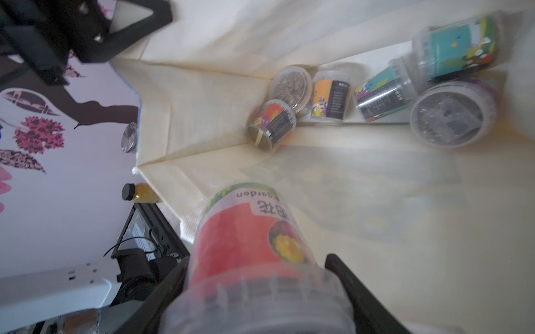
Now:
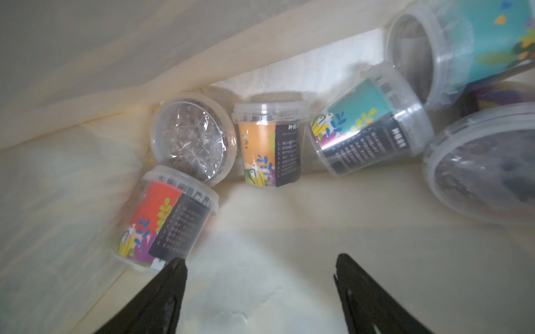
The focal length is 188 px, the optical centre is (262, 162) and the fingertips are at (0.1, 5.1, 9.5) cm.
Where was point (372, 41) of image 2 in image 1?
[403, 48]
